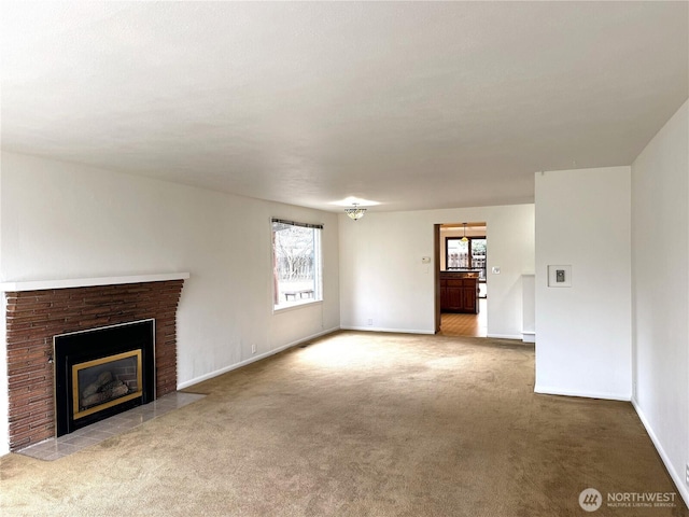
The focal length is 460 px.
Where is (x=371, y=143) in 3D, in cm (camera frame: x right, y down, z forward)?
(20, -85, 343)

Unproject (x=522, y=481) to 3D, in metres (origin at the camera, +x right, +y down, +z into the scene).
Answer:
(1.14, 1.42, 2.95)

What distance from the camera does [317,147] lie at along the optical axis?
350 centimetres

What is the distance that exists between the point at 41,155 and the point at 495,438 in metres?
4.26

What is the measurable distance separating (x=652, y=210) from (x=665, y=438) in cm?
162

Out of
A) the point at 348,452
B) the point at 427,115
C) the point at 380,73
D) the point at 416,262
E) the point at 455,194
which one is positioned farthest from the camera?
the point at 416,262

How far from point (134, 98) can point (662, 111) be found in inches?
118

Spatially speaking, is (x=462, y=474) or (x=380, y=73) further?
(x=462, y=474)

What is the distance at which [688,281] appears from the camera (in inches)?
103

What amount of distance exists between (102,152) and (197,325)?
2.42m

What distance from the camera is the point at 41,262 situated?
149 inches

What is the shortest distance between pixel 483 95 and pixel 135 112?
6.37 feet

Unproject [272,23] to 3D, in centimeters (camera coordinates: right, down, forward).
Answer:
(-25, -84, 165)

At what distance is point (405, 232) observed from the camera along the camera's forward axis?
855cm

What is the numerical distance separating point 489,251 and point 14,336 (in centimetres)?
666

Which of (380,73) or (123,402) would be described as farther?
(123,402)

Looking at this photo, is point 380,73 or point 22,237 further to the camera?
point 22,237

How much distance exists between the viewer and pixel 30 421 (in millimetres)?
3650

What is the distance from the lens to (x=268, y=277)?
22.4 ft

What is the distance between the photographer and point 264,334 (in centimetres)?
672

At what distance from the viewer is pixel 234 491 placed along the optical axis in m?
2.88

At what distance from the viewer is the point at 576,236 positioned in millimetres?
4641

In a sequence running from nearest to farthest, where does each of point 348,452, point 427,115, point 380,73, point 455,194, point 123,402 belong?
point 380,73
point 427,115
point 348,452
point 123,402
point 455,194
